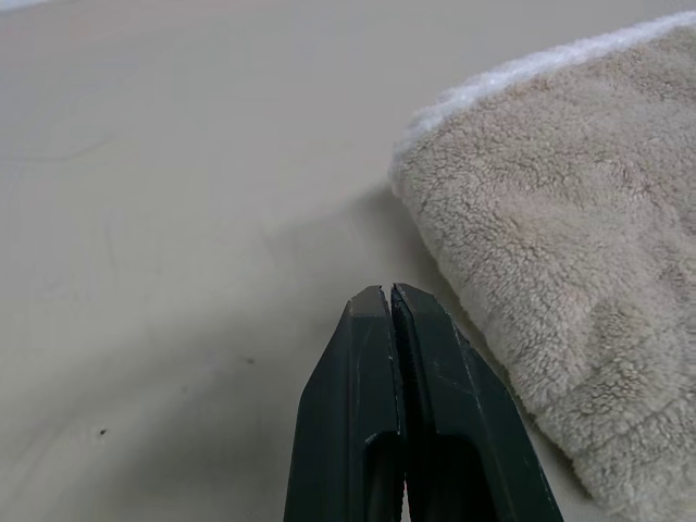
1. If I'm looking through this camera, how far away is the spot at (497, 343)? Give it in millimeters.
99
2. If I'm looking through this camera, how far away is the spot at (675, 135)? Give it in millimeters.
123
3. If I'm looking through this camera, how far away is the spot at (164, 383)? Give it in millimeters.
128
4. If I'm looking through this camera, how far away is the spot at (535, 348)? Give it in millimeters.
96
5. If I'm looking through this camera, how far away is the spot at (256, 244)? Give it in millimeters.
167
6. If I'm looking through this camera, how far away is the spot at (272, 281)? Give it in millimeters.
153
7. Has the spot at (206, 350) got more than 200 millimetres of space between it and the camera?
no
